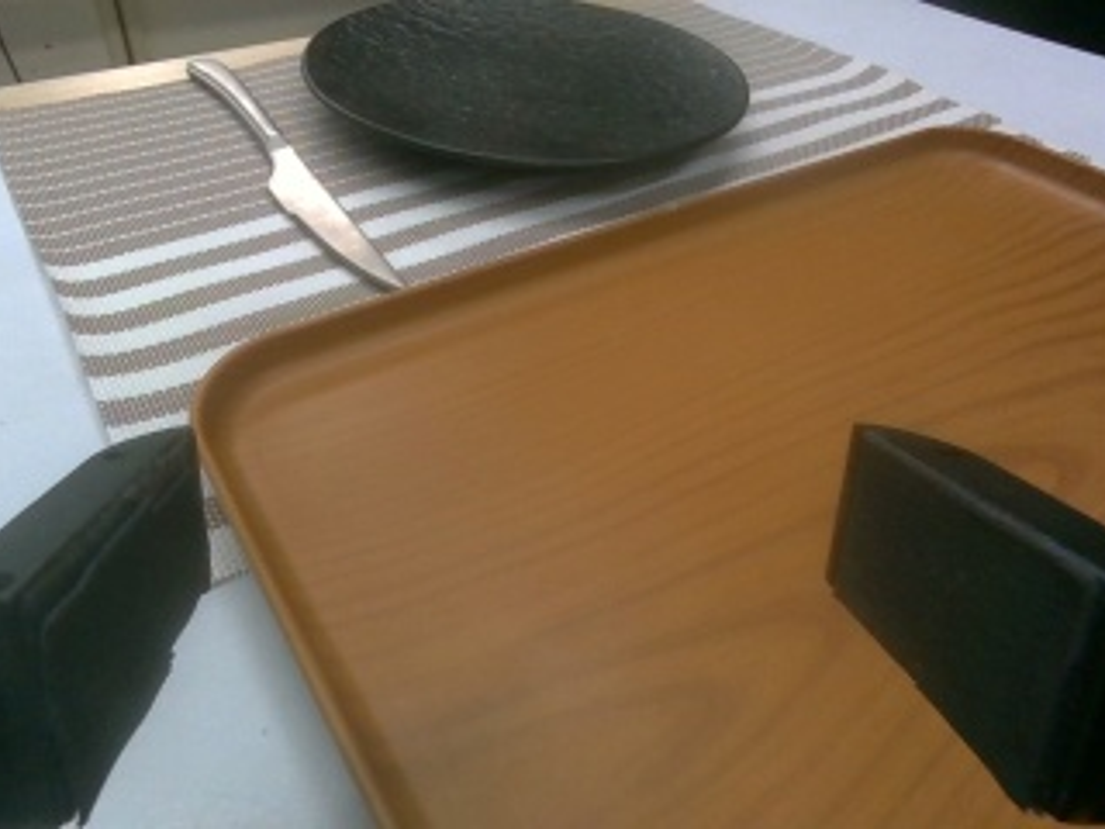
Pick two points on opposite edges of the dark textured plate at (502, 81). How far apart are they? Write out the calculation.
Actual size ≈ 20.0 cm
Edges: (309, 82), (744, 82)
Size in pixels = 744 − 309 = 435 px
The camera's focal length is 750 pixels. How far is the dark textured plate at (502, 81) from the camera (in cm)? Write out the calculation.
Distance from the camera = focal length × actual size ÷ size in pixels = 750 × 20.0 ÷ 435 = 34.5 cm
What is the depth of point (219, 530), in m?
0.19
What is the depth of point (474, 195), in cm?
30.6
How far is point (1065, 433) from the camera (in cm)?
21.8
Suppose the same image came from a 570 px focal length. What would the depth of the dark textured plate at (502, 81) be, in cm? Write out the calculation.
Distance from the camera = focal length × actual size ÷ size in pixels = 570 × 20.0 ÷ 435 = 26.2 cm
